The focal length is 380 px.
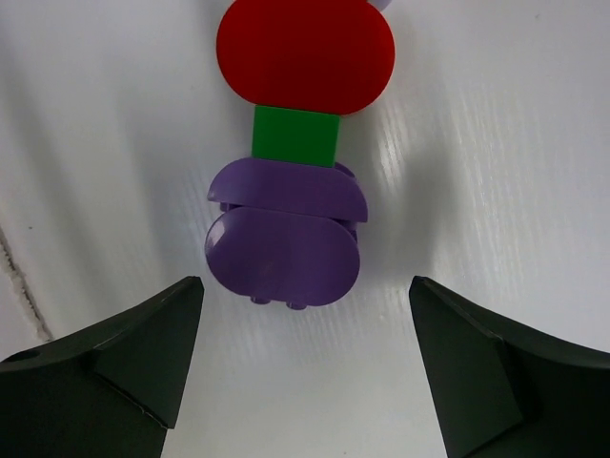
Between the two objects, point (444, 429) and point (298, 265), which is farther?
point (298, 265)

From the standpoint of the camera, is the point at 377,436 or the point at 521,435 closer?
the point at 521,435

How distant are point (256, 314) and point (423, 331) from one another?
8.9 cm

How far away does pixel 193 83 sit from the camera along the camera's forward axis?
16.4 centimetres

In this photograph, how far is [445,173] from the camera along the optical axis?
166 mm

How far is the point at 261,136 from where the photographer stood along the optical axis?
13.8 cm

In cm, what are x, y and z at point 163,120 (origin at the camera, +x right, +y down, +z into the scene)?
(-6.8, -5.1, 17.0)

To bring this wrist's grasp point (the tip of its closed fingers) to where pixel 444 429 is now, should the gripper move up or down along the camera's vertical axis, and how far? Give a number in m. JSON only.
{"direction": "down", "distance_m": 0.039}

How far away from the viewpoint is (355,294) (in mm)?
184

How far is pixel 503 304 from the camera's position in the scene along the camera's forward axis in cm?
17.9

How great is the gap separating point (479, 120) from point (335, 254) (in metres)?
0.085

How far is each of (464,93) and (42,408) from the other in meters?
0.169

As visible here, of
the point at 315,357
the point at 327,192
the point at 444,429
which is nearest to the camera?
the point at 444,429

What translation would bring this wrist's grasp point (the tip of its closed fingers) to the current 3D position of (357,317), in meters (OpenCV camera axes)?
(0.026, 0.020, 0.038)

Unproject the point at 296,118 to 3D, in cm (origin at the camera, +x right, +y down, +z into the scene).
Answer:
(-0.5, -4.1, 13.6)

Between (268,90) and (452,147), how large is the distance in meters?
0.083

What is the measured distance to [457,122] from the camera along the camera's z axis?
16.0 cm

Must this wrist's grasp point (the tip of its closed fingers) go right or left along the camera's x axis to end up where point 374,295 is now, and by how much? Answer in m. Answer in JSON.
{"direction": "right", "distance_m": 0.033}

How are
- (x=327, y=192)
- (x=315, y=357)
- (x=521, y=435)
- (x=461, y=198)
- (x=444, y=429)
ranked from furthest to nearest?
(x=315, y=357), (x=461, y=198), (x=327, y=192), (x=444, y=429), (x=521, y=435)

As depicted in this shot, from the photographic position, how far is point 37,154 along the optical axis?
178 millimetres

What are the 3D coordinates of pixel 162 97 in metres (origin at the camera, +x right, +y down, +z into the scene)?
(-0.067, -0.061, 0.167)

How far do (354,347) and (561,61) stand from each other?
0.157m

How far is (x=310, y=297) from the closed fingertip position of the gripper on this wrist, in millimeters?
5

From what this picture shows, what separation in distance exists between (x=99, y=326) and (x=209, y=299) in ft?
0.315

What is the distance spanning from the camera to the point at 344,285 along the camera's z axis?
149mm

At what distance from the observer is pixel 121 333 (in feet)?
0.296

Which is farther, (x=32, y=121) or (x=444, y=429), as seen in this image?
(x=32, y=121)
